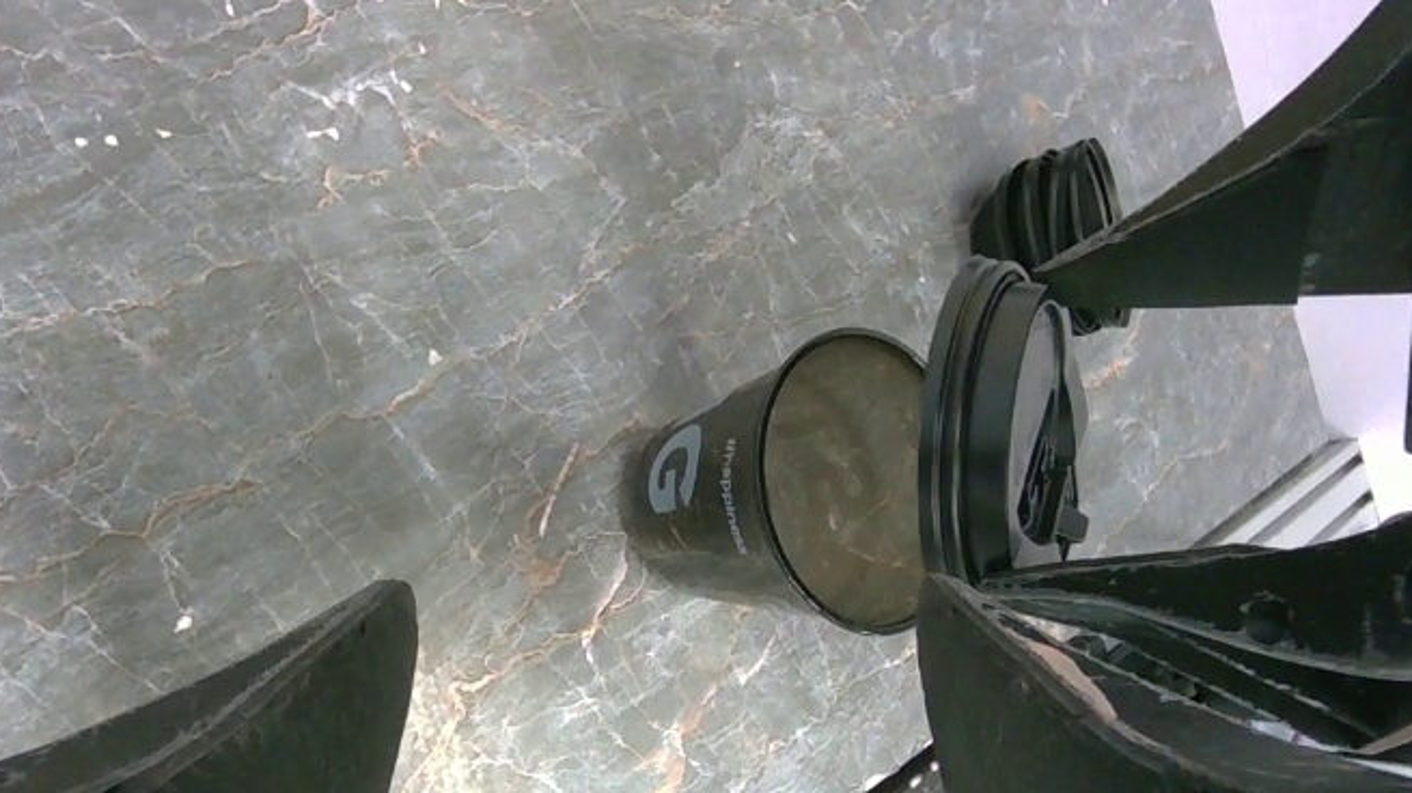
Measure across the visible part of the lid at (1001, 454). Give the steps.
Real size ≈ 7.1 cm
Endpoints: (995, 261), (1005, 569)
Size in pixels = √((1005 - 995)² + (569 - 261)²) = 308 px
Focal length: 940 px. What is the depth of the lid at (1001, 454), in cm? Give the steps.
Distance from the camera = focal length · real size / size in pixels = 940 · 7.1 / 308 = 21.7 cm
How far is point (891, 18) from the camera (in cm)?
44.4
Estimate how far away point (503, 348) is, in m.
0.310
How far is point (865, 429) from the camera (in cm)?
31.4
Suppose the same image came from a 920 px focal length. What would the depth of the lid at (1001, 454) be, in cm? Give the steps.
Distance from the camera = focal length · real size / size in pixels = 920 · 7.1 / 308 = 21.2 cm
